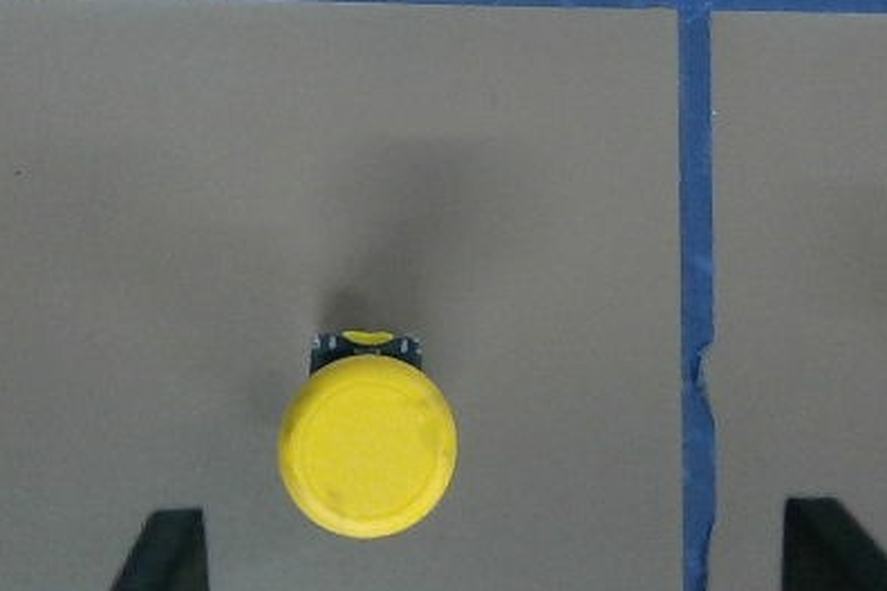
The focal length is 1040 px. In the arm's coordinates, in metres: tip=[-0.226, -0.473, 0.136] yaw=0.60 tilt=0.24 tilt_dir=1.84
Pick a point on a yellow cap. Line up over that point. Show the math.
Yellow cap: pixel (370, 433)
Where the gripper would land: (441, 461)
Error right in the picture ≈ -0.015 m
Error up in the picture ≈ 0.007 m
Picture right, in the arm's axes = (cos(yaw), sin(yaw)) = (cos(0.60), sin(0.60)) = (0.825, 0.565)
Picture up, in the arm's axes = (-sin(yaw), cos(yaw)) = (-0.565, 0.825)
Move = error right × picture right + error up × picture up = -0.015 × (0.825, 0.565) + 0.007 × (-0.565, 0.825) = (-0.016, -0.003) m
New position = tip + move = (-0.226, -0.473) + (-0.016, -0.003) = (-0.242, -0.476) m
Length of the move = √((-0.016)² + (-0.003)²) = 0.016 m
Already lined up (within 0.02 m)? 0.016 < 0.02, so yes
